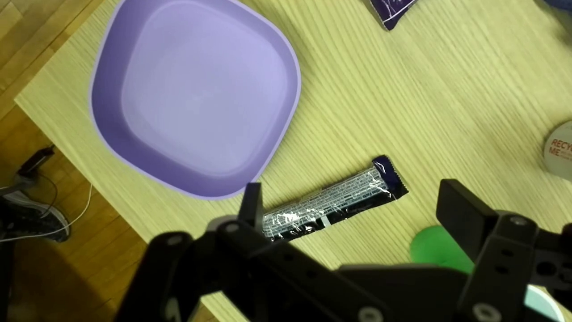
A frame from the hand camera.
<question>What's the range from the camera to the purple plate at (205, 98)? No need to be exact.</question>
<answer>about 33 centimeters</answer>
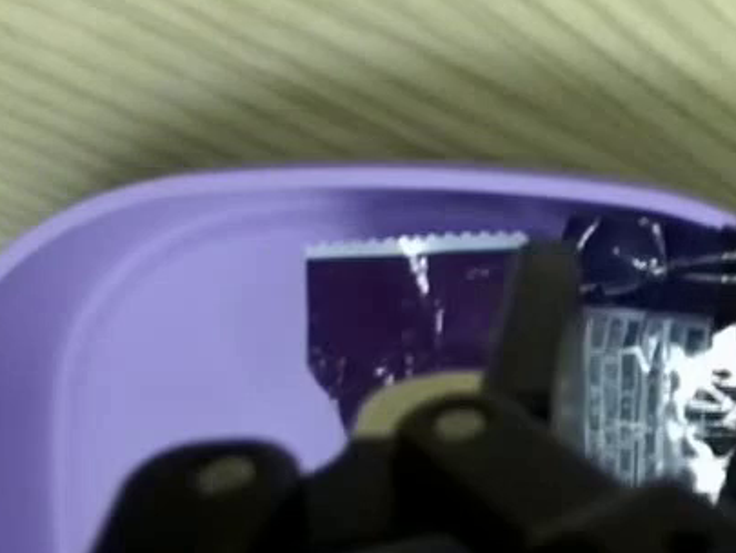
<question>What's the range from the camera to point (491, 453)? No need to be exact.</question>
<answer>about 11 centimeters</answer>
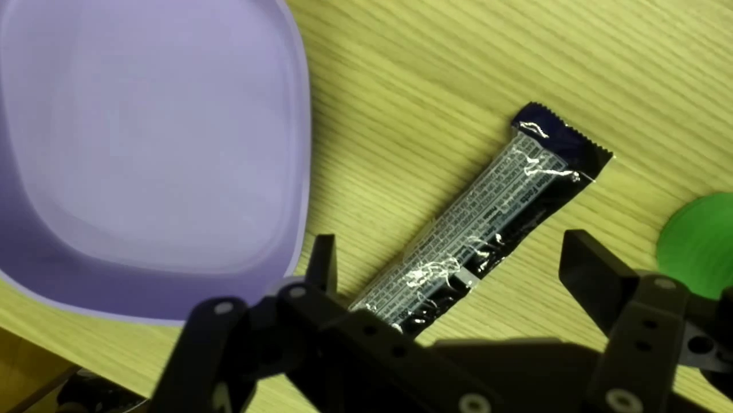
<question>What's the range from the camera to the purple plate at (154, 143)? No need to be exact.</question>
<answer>about 22 centimeters</answer>
